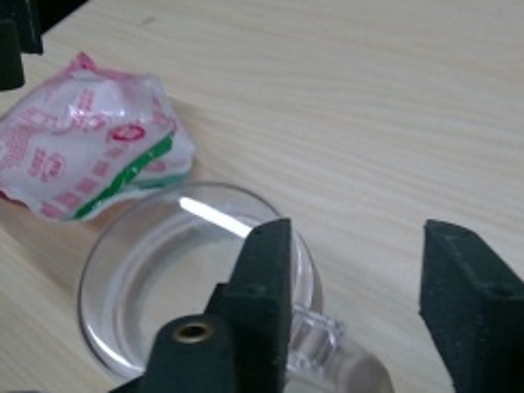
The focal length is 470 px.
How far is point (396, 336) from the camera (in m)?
0.240
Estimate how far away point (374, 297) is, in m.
0.254
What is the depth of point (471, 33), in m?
0.368
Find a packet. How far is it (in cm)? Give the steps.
Pixel: (69, 134)
Edge pixels: (15, 201), (164, 91)
Size in pixels = √((164 − 15)² + (201 − 91)²) = 185 px
Real size ≈ 11.5 cm
Distance = focal length × real size ÷ size in pixels = 470 × 11.5 ÷ 185 = 29.2 cm
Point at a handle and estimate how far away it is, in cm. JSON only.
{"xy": [346, 370], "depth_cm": 14.3}
